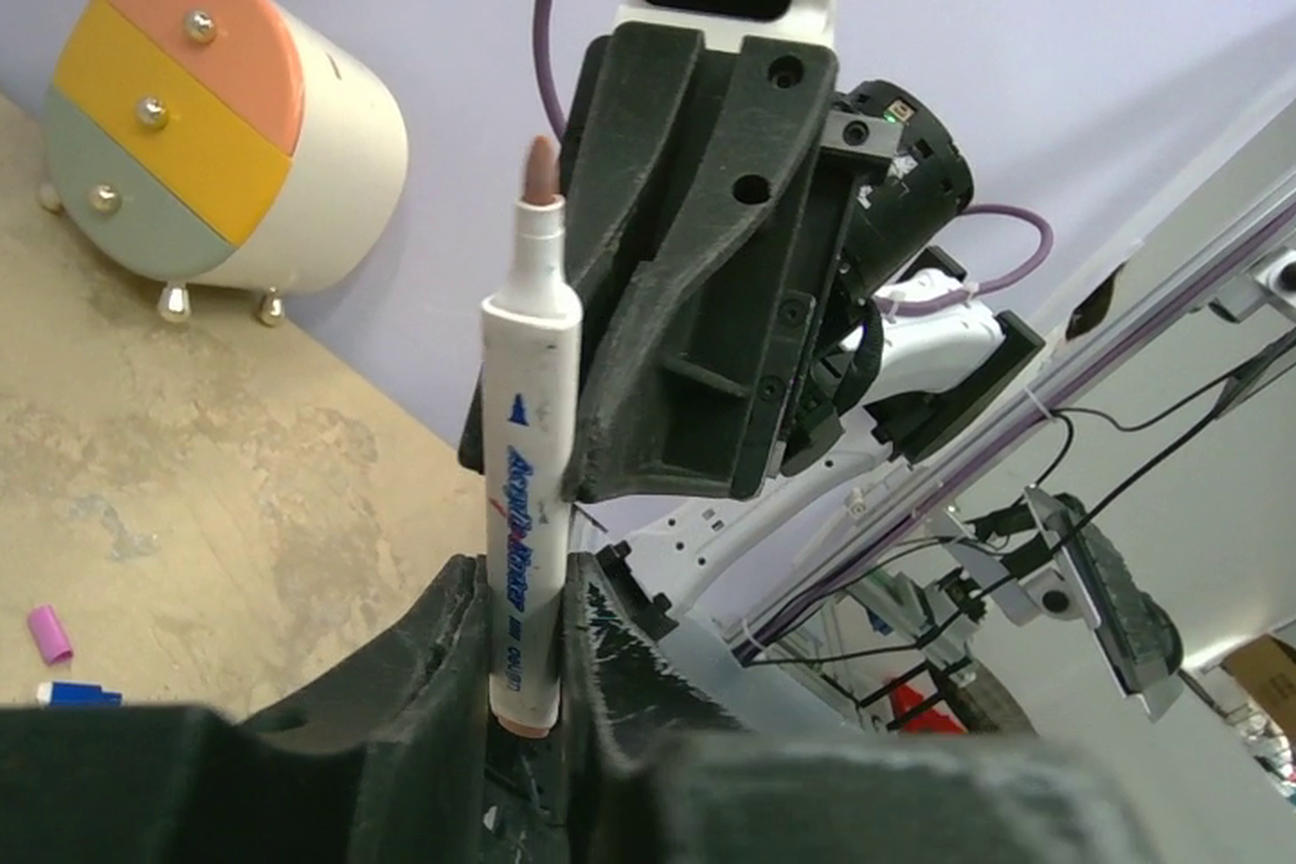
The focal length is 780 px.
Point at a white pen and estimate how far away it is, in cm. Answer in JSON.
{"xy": [533, 314], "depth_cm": 10.0}
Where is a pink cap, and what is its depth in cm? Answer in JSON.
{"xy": [51, 639], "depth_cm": 39.9}
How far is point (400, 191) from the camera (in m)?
0.718
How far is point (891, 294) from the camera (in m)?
0.396
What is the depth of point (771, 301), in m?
0.170
